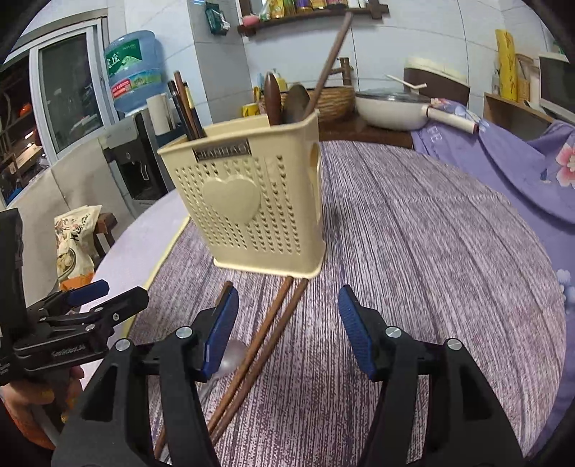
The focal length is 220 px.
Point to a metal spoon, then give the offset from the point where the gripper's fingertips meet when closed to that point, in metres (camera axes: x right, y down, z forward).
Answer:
(230, 356), offset (-0.052, 0.074, 0.042)

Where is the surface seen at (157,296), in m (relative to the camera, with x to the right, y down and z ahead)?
(-0.165, 0.082, 0.237)

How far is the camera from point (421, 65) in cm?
55.4

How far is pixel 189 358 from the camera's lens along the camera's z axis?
65 millimetres

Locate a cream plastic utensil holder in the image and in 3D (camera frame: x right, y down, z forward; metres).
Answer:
(252, 201), at (-0.029, -0.025, 0.181)

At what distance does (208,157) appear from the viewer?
0.162 metres

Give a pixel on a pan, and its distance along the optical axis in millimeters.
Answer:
(392, 108), 551 millimeters

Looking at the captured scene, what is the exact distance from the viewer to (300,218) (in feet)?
0.598

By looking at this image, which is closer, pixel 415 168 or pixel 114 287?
pixel 114 287

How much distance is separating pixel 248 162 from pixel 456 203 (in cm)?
32.6

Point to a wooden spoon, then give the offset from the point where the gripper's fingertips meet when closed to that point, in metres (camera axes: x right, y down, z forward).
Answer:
(272, 99), offset (-0.014, -0.156, 0.045)

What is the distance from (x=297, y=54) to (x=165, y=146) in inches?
43.00

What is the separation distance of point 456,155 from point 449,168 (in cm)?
20.7

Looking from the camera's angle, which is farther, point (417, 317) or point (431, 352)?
point (417, 317)

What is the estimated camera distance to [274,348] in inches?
6.82

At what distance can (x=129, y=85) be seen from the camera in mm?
593

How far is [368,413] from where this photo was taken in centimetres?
11.4

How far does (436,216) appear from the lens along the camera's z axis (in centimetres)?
26.8

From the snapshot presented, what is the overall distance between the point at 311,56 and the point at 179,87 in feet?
3.326

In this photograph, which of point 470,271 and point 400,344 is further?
point 470,271

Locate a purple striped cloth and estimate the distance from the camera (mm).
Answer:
[413,252], 228 mm

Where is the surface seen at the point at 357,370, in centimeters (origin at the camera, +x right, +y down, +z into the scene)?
(5.6, 11.0, 14.5)
